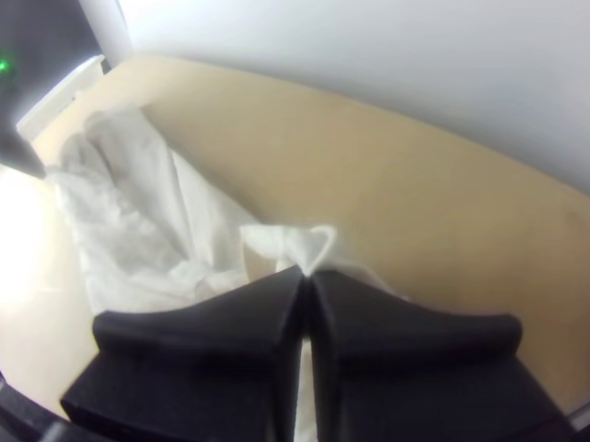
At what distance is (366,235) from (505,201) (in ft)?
0.453

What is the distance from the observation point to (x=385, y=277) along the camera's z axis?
222 mm

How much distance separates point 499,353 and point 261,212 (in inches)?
9.68

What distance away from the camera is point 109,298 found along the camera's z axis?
0.808 ft

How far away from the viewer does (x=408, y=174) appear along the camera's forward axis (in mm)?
267

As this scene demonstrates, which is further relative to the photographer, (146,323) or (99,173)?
(99,173)

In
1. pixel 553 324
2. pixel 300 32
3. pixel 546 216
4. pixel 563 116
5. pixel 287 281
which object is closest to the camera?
pixel 287 281

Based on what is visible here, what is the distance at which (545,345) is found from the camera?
159mm

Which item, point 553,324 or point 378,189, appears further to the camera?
point 378,189

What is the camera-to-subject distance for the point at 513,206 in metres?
0.227

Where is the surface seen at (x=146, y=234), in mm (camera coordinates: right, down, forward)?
(-137, 15, 259)

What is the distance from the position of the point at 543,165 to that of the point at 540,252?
0.209 meters

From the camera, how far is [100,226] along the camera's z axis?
0.263m

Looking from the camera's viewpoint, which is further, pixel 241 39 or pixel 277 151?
pixel 241 39

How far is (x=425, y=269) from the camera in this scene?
217 millimetres

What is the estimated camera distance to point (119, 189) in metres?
0.306

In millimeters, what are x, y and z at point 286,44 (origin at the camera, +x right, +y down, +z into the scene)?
(-17, -306, 467)

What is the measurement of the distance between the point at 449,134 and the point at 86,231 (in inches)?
15.58

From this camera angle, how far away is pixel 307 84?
1.695 ft

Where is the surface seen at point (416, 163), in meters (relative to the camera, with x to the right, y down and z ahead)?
(0.116, -0.054, 0.273)

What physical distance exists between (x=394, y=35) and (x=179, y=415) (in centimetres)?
43.3

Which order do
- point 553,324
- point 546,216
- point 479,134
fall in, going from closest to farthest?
point 553,324, point 546,216, point 479,134

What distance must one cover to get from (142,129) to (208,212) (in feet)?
0.659
